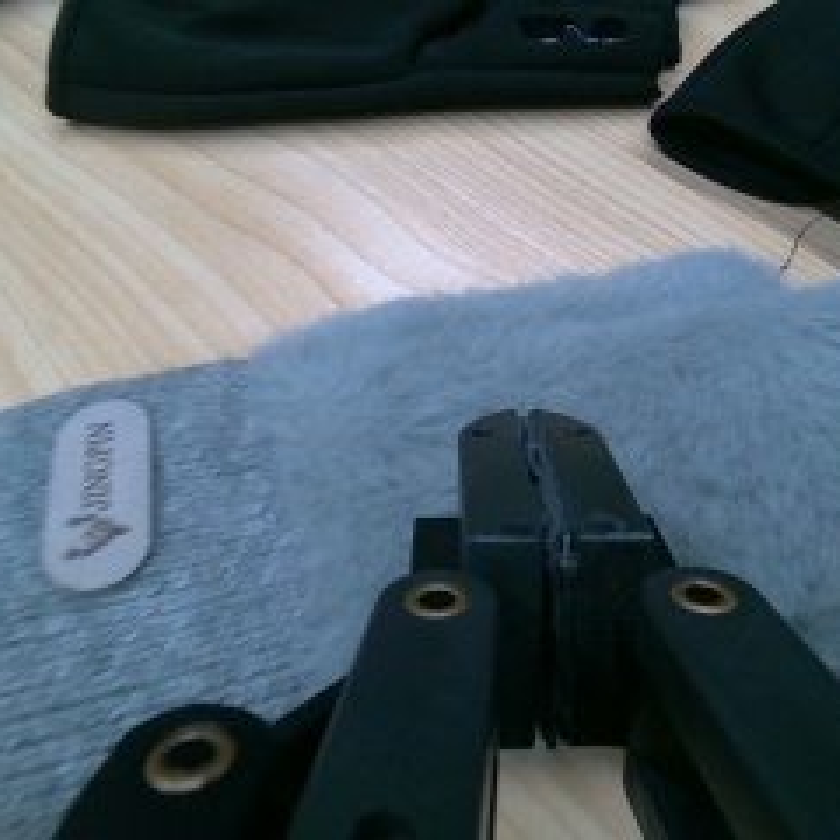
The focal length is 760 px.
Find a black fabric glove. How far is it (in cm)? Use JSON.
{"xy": [162, 61], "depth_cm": 21.6}
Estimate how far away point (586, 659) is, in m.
0.076
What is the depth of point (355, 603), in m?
0.099
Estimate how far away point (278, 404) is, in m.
0.129
